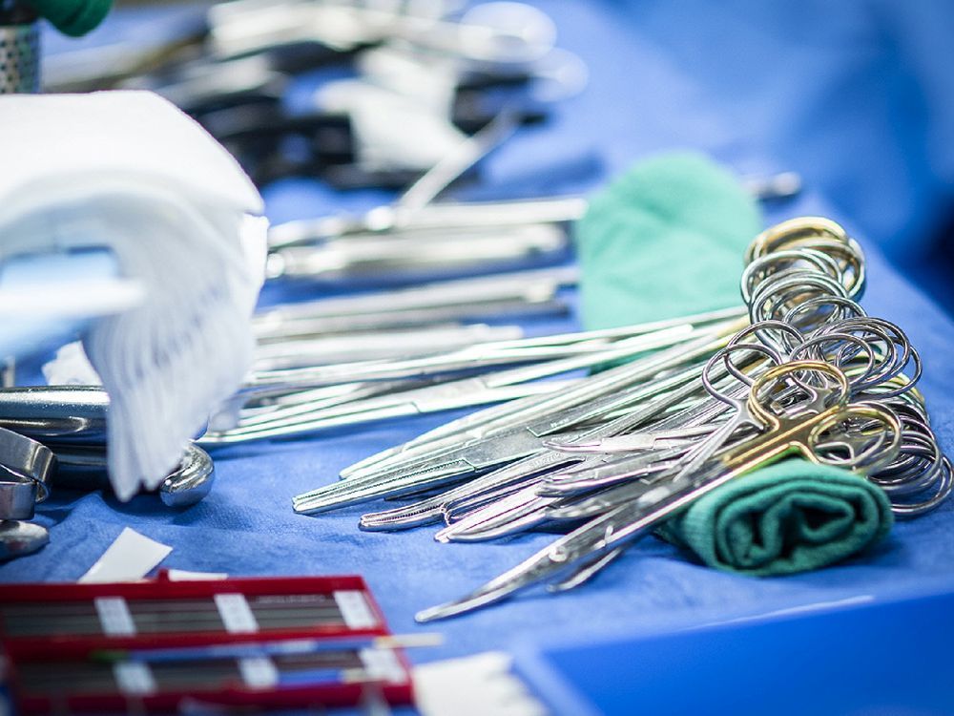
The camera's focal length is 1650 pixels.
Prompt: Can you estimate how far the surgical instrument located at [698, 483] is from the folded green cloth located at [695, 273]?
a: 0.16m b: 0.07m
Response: a: 0.16m

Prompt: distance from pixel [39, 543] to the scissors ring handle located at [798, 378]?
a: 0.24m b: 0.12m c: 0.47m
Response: a: 0.24m

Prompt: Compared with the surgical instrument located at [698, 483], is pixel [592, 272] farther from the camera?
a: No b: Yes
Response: b: Yes

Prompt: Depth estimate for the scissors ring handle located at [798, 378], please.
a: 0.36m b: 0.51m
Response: b: 0.51m

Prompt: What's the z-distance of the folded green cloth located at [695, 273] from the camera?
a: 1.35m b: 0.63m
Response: b: 0.63m

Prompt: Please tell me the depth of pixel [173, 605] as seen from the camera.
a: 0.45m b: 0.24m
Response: a: 0.45m

